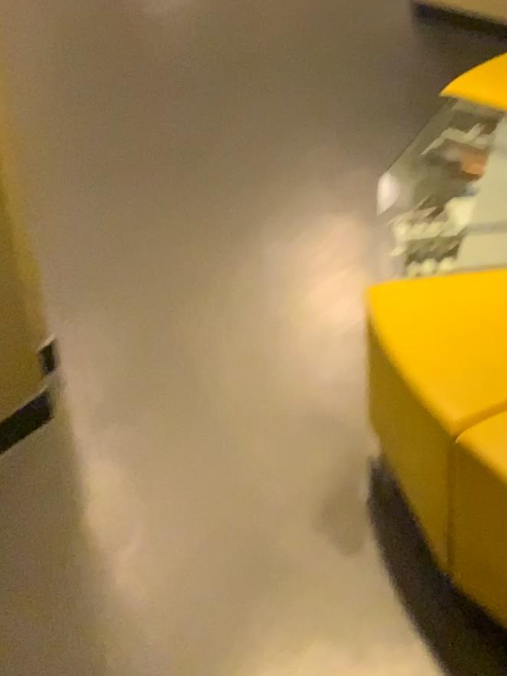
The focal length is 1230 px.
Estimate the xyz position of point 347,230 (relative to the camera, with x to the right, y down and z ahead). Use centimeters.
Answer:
(30, -34, 393)

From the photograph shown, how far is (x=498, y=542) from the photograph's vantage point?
2.38 meters

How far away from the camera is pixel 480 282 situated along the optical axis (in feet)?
9.08

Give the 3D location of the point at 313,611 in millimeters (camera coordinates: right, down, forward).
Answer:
(130, 584, 2752)

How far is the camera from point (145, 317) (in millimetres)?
3634

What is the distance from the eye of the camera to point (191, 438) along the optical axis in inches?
126

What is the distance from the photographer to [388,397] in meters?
2.67

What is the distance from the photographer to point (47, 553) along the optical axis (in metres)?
2.93

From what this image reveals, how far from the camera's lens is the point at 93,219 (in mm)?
4071

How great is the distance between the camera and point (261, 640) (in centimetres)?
270

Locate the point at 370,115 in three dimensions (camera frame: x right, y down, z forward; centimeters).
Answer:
(44, -83, 454)

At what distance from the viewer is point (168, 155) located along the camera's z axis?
14.4 feet
